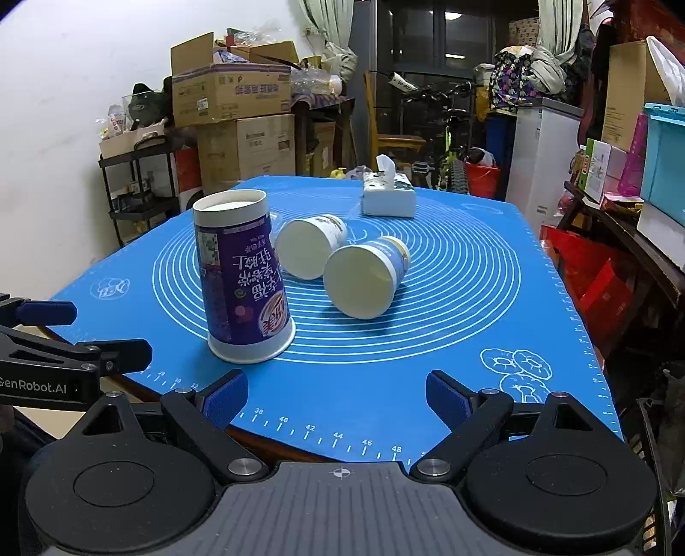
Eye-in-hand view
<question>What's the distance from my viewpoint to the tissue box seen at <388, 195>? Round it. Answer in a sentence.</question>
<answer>Seen from the camera, the tissue box seen at <388, 195> lies at a depth of 0.53 m.</answer>
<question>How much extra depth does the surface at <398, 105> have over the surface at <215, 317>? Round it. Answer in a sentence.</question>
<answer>Relative to the camera, the surface at <398, 105> is deeper than the surface at <215, 317> by 2.56 m.</answer>
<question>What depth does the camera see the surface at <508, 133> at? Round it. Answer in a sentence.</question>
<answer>The distance from the camera to the surface at <508, 133> comes out to 1.80 m.</answer>
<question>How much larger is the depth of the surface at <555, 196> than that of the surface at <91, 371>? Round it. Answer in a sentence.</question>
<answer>The distance from the camera to the surface at <555, 196> exceeds that to the surface at <91, 371> by 1.16 m.</answer>
